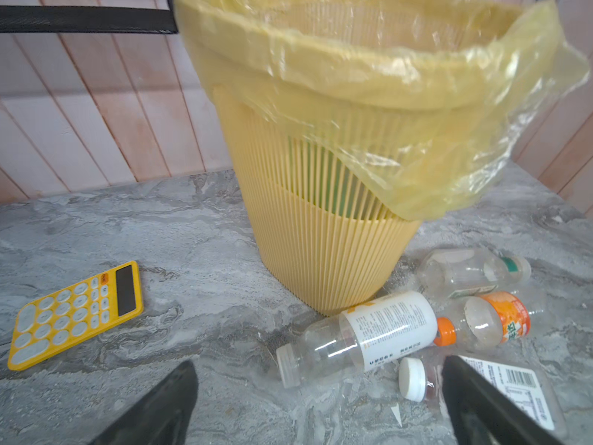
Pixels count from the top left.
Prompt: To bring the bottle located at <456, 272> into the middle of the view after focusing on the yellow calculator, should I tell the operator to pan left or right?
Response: Right.

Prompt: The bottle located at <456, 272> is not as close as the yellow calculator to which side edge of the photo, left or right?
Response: Left.

